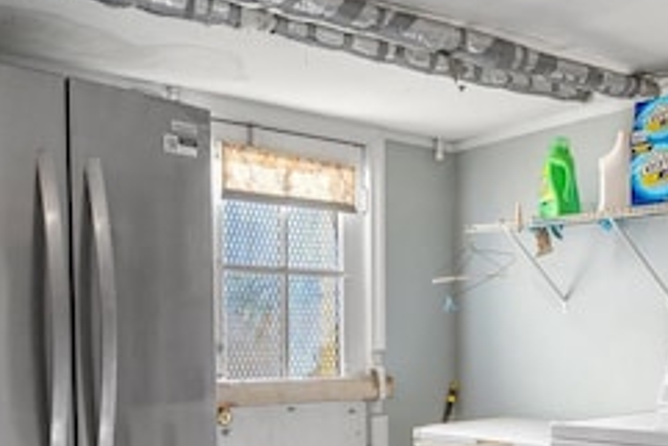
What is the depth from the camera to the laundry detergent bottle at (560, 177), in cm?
348.0
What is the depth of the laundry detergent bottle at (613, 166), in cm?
320.7
